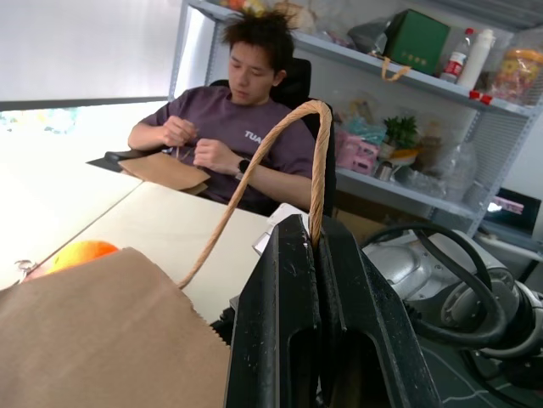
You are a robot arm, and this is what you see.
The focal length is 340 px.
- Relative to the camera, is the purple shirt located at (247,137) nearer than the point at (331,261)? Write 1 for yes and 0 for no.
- 0
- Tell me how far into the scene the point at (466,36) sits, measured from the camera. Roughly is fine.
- Roughly 49 inches.
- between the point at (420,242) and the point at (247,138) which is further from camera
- The point at (247,138).
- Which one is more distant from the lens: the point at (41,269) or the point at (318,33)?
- The point at (318,33).
